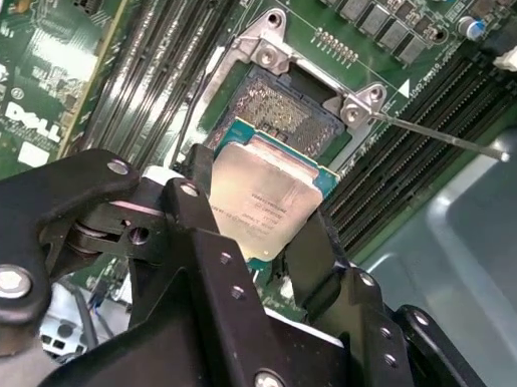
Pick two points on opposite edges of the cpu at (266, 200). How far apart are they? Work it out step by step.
Physical size ≈ 4.1 cm
Opposite edges: (213, 168), (304, 223)
Apparent size = √((304 − 213)² + (223 − 168)²) = 106 px
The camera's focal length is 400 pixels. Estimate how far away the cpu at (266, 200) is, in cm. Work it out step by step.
Depth = focal length × physical size ÷ apparent size = 400 × 4.1 ÷ 106 = 15.5 cm
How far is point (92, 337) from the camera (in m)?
0.223
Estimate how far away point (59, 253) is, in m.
0.094
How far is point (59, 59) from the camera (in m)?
0.173
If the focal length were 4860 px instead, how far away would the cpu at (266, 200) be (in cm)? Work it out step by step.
Depth = focal length × physical size ÷ apparent size = 4860 × 4.1 ÷ 106 = 188.0 cm
